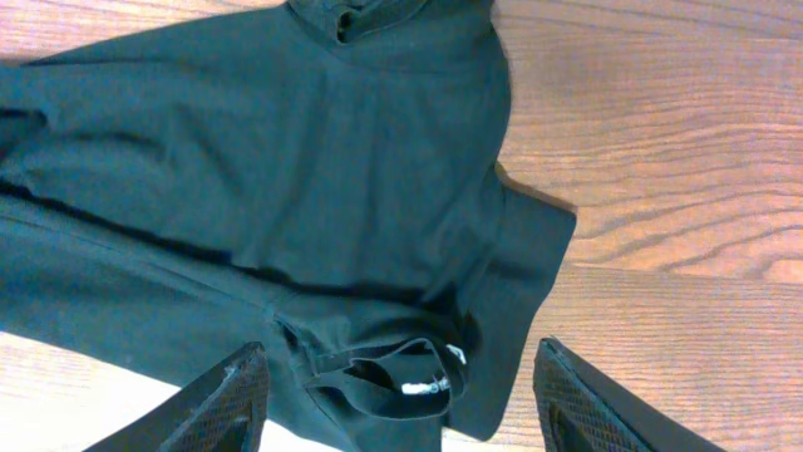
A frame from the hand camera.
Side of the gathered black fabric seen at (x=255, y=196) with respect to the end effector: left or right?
Left.
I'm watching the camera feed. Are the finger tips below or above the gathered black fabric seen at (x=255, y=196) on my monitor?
Below.
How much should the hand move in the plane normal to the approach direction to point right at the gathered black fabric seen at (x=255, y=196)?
4.8 inches to the left and 2.0 inches down.
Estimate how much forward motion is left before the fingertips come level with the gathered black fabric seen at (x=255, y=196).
9.9 inches.
